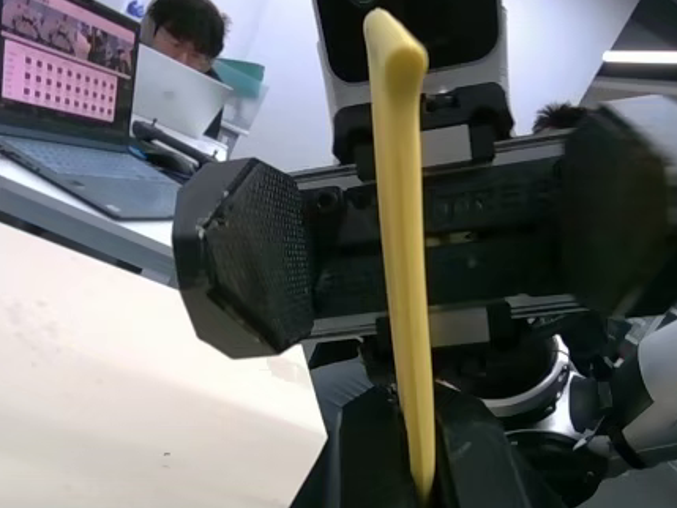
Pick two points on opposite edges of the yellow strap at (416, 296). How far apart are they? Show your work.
Physical size ≈ 5.1 cm
Endpoints: (393, 18), (432, 485)
Size in the image = √((432 − 393)² + (485 − 18)²) = 469 px
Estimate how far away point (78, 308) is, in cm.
48.7
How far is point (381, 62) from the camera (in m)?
0.062
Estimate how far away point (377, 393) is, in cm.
8.3
